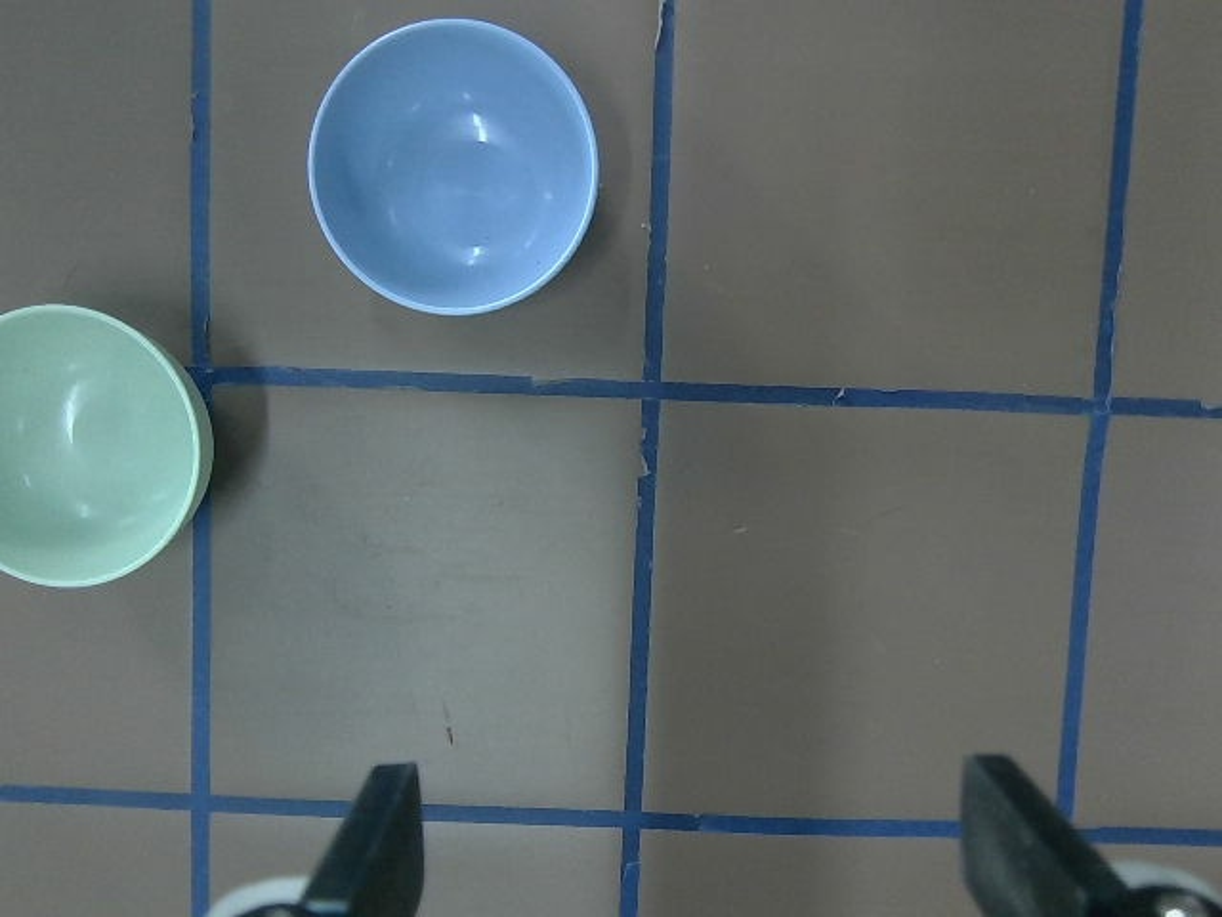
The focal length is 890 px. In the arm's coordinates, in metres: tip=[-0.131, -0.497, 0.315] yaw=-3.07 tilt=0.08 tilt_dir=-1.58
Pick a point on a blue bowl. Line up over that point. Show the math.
Blue bowl: at (453, 165)
Where the gripper would land: (640, 548)
Error right in the picture: about -0.093 m
Error up in the picture: about 0.202 m
Picture right, in the arm's axes = (cos(yaw), sin(yaw)) = (cos(-3.07), sin(-3.07)) = (-0.997, -0.072)
Picture up, in the arm's axes = (-sin(yaw), cos(yaw)) = (0.072, -0.997)
Move = error right * picture right + error up * picture up = -0.093 * (-0.997, -0.072) + 0.202 * (0.072, -0.997) = (0.107, -0.195) m
New position = tip + move = (-0.131, -0.497) + (0.107, -0.195) = (-0.024, -0.692) m
Length of the move = sqrt(0.107^2 + (-0.195)^2) = 0.222 m
Lined up before moving (within 0.02 m)? 0.222 >= 0.02, so no
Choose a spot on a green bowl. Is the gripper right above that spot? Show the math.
Green bowl: at (88, 444)
Where the gripper would land: (640, 548)
Error right in the picture: about -0.292 m
Error up in the picture: about 0.062 m
Picture right, in the arm's axes = (cos(yaw), sin(yaw)) = (cos(-3.07), sin(-3.07)) = (-0.997, -0.072)
Picture up, in the arm's axes = (-sin(yaw), cos(yaw)) = (0.072, -0.997)
Move = error right * picture right + error up * picture up = -0.292 * (-0.997, -0.072) + 0.062 * (0.072, -0.997) = (0.296, -0.041) m
New position = tip + move = (-0.131, -0.497) + (0.296, -0.041) = (0.165, -0.538) m
Length of the move = sqrt(0.296^2 + (-0.041)^2) = 0.299 m
Lined up (within 0.02 m)? 0.299 >= 0.02, so no
